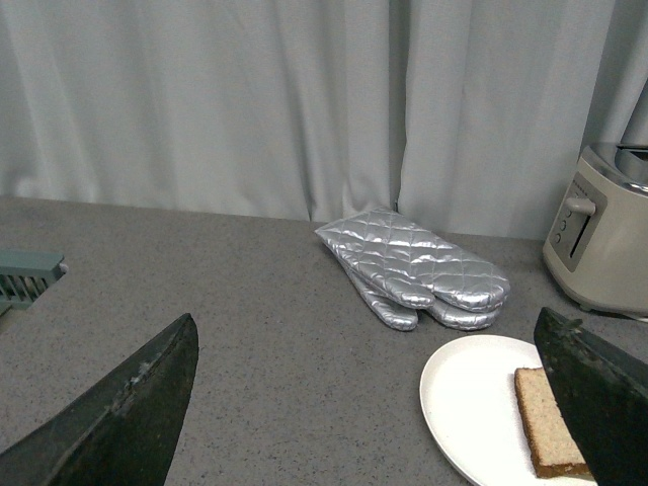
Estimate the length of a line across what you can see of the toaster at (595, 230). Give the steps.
Real size: about 21.9 cm
Edges: (595, 144), (595, 309)
Apparent size = 309 - 144 = 165 px
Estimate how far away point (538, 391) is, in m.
0.412
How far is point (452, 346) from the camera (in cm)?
46.1
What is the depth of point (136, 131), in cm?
67.1
